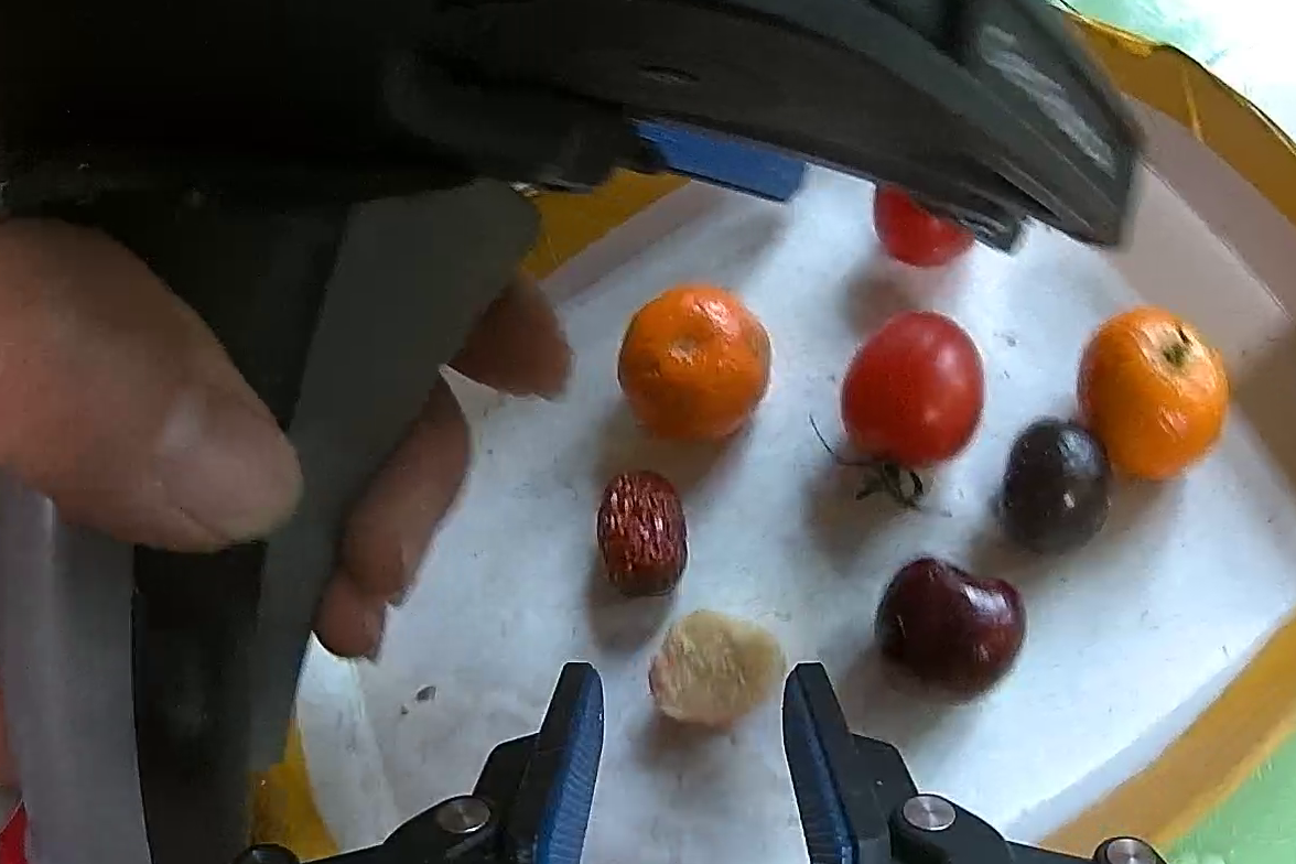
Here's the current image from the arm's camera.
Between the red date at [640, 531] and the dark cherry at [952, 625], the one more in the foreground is the dark cherry.
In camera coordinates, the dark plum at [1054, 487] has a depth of 5 inches.
